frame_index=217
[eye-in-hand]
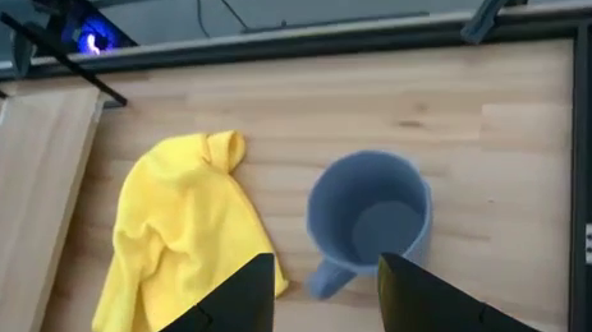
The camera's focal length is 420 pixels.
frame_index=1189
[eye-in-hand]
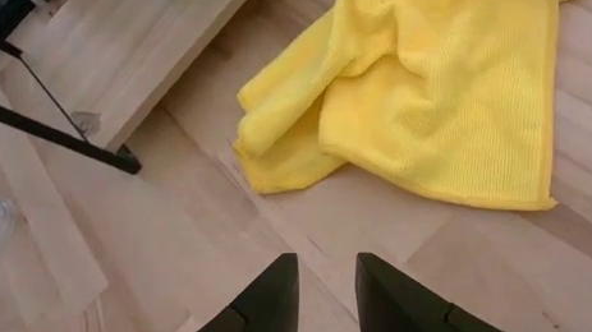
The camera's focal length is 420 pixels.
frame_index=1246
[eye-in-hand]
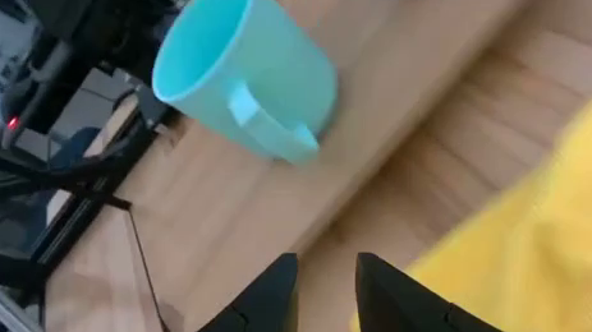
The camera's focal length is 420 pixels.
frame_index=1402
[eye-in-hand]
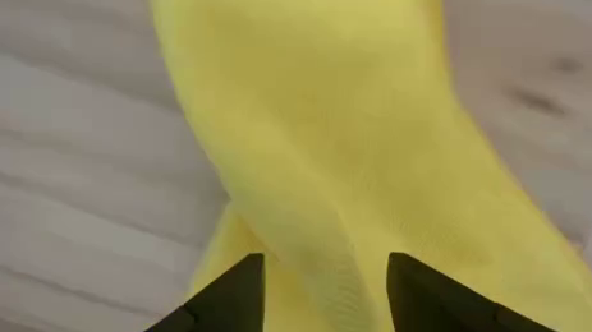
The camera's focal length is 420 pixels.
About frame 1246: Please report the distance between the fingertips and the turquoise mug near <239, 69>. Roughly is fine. Roughly 13cm.
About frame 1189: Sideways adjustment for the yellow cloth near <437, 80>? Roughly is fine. Right: 8cm.
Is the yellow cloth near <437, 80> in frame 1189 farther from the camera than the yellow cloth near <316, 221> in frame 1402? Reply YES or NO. YES.
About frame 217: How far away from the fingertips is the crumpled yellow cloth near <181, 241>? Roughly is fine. Roughly 33cm.
